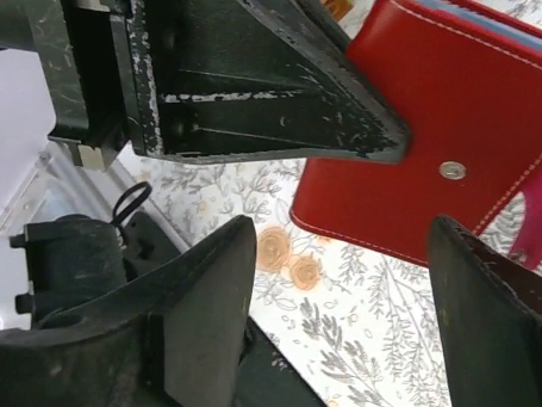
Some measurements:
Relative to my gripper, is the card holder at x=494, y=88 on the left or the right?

right

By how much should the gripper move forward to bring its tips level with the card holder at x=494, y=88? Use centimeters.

3.6cm

